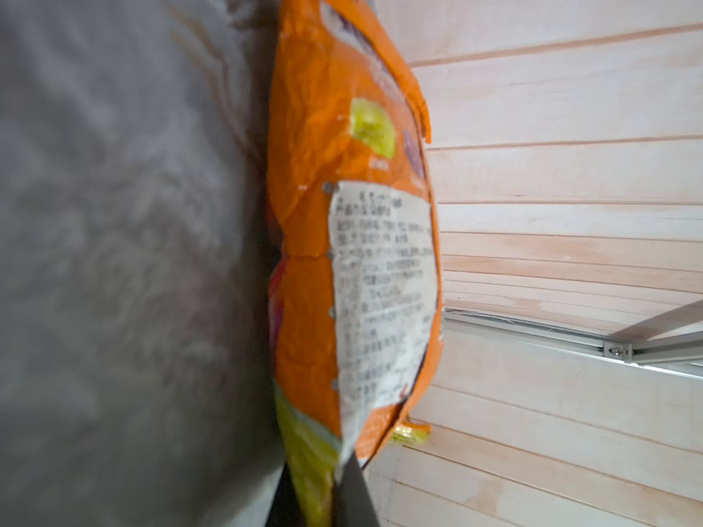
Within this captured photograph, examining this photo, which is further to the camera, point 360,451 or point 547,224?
point 547,224

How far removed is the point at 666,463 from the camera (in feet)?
2.017

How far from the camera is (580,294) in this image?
47.1cm

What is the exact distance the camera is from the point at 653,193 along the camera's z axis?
0.787 feet

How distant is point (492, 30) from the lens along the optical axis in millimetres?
145

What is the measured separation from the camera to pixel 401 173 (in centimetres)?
7.5

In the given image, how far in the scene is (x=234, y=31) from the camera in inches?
2.47

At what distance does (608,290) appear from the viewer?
436 millimetres

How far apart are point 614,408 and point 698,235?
1.609 ft

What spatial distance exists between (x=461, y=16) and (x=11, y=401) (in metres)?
0.174

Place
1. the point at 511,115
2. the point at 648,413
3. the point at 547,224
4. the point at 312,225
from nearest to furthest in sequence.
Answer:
the point at 312,225 < the point at 511,115 < the point at 547,224 < the point at 648,413

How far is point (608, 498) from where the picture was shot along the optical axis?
2.029 ft

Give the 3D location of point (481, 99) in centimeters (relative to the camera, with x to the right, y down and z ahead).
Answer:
(6.6, -8.0, 18.0)

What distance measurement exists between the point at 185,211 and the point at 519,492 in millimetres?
788

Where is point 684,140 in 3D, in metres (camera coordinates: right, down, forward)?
(0.173, -0.060, 0.192)

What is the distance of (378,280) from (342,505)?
43mm

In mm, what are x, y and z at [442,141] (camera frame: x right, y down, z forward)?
(56, -71, 216)

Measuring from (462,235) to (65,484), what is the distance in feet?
1.127

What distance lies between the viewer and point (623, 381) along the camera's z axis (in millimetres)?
651

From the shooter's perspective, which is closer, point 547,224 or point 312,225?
point 312,225

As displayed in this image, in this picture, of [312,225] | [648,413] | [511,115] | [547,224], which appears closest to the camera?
[312,225]

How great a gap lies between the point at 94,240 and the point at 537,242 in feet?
1.197
